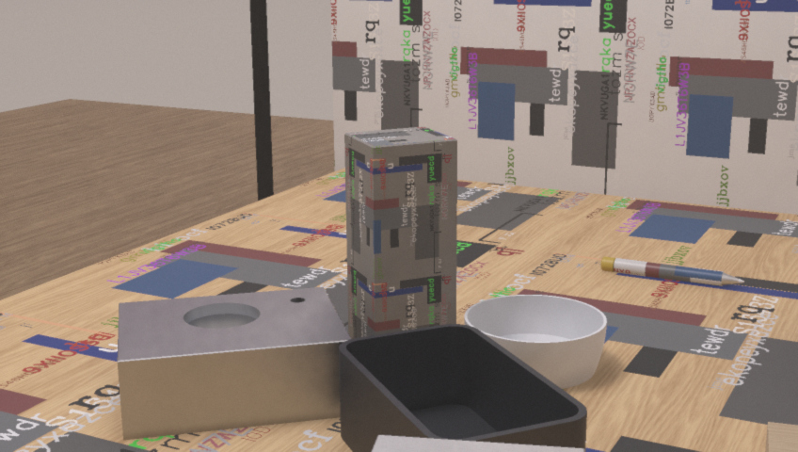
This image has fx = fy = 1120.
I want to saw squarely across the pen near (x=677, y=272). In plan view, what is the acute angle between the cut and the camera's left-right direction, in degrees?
63
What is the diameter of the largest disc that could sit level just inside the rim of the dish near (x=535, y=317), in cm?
8
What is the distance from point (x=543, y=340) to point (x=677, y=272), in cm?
17
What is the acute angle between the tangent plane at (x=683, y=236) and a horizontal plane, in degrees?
0
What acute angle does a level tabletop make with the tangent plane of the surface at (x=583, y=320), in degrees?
84
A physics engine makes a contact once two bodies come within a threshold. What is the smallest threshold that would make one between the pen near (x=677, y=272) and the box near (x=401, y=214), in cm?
18
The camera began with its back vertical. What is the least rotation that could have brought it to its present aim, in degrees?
15
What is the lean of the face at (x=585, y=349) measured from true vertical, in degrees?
5
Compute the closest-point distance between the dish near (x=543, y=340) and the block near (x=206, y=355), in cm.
7
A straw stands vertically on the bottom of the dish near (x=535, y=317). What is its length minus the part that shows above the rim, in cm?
2
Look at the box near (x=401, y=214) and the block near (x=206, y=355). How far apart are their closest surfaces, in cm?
2
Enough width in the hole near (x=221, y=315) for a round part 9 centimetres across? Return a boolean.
False
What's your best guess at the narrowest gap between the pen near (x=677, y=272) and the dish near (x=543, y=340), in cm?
15
